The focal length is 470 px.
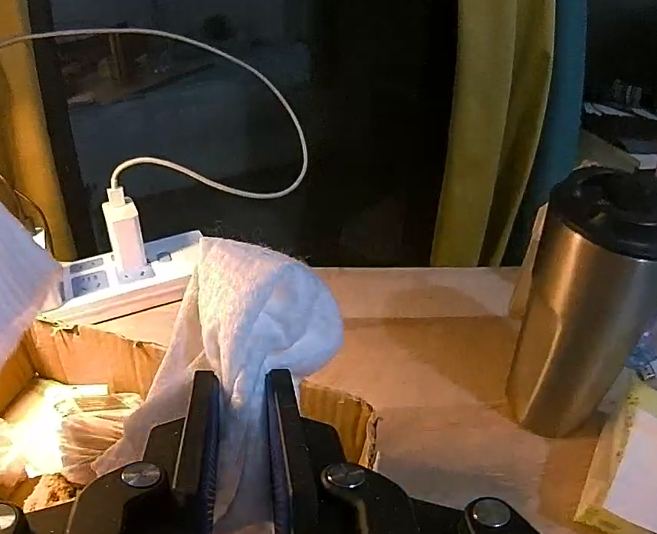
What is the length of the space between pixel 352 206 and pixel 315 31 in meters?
0.359

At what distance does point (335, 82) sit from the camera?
0.826 meters

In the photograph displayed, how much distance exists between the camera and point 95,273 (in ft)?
1.293

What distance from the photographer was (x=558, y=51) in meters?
0.746

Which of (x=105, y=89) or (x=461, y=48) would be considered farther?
(x=461, y=48)

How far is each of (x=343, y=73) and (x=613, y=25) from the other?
0.866 metres

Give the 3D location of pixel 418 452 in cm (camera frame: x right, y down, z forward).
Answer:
(6.2, 11.9, 28.9)

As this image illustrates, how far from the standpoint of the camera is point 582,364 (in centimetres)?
25.4

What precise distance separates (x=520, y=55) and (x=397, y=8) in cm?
24.7

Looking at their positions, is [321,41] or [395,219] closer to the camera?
[321,41]

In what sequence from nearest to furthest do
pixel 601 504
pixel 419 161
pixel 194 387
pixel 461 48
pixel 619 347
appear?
1. pixel 194 387
2. pixel 601 504
3. pixel 619 347
4. pixel 461 48
5. pixel 419 161

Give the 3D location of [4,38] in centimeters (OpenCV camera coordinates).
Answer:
(-32.6, -24.3, 36.4)

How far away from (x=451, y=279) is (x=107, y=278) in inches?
12.64

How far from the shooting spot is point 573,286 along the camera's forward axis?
237 mm

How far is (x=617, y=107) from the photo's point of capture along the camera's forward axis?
3.760 feet

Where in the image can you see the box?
[62,417]

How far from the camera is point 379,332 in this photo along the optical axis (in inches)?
15.22

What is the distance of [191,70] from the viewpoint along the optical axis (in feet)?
2.218
